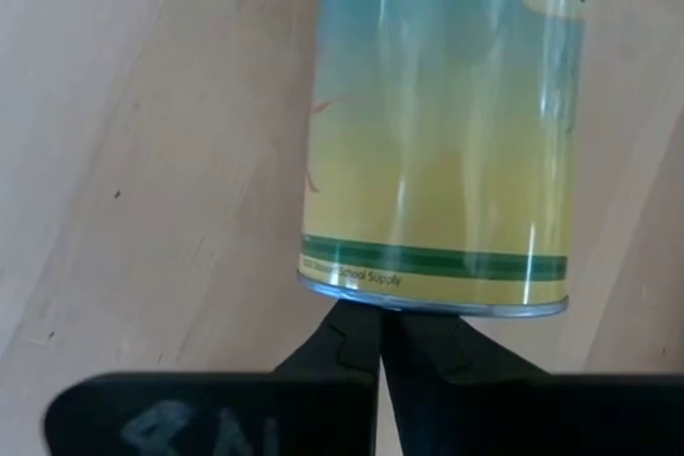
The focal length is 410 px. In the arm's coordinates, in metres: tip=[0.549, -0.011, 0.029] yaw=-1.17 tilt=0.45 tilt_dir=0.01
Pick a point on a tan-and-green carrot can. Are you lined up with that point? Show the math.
Tan-and-green carrot can: at (438, 195)
Spot straight below the gripper: (349, 284)
Gap right in the image ≈ 0.005 m
Gap up in the image ≈ 0.022 m
Image right, in the arm's axes = (cos(yaw), sin(yaw)) = (cos(-1.17), sin(-1.17)) = (0.390, -0.921)
Image up, in the arm's axes = (-sin(yaw), cos(yaw)) = (0.921, 0.390)
Move = gap right · image right + gap up · image up = 0.005 · (0.390, -0.921) + 0.022 · (0.921, 0.390) = (0.022, 0.004) m
Target = tip + move = (0.549, -0.011) + (0.022, 0.004) = (0.571, -0.007) m
Length of the move = √(0.022² + 0.004²) = 0.022 m
Lined up (within 0.02 m)? 0.022 ≥ 0.02, so no
